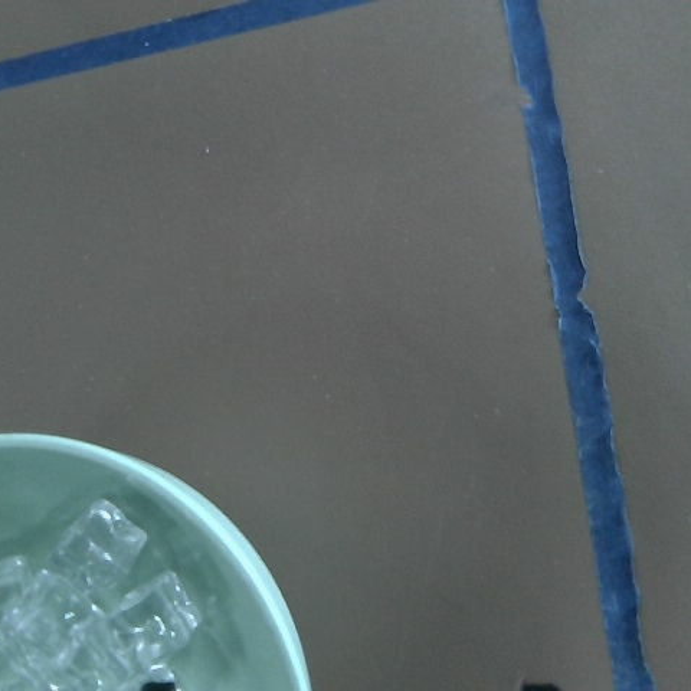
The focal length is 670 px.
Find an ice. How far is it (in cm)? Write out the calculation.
Location: (156, 618)
Opposite edges: (120, 644), (189, 597)
Apparent span = sqrt((189 - 120)^2 + (644 - 597)^2) = 83 px
Physical span ≈ 2.4 cm
Depth = focal length * physical span / apparent span = 670 * 2.4 / 83 = 19.4 cm
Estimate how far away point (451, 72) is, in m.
0.20
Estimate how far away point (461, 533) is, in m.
0.19
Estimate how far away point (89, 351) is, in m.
0.21
